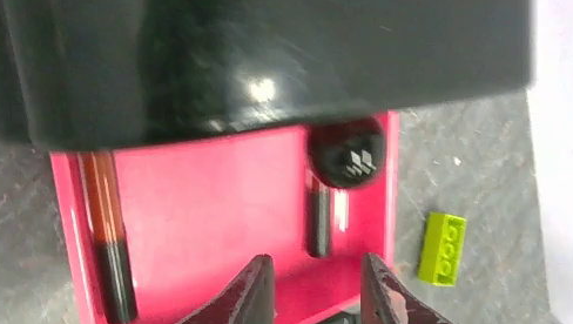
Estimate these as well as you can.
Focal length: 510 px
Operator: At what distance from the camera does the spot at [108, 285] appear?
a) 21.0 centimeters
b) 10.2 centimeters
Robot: a)
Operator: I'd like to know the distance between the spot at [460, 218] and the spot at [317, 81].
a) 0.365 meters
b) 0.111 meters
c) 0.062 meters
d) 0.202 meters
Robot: a)
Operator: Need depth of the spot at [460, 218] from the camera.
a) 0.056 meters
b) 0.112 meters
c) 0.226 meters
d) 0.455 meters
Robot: d)
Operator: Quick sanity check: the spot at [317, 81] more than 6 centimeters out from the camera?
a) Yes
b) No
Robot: a)
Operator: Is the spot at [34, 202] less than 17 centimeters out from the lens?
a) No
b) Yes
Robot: a)
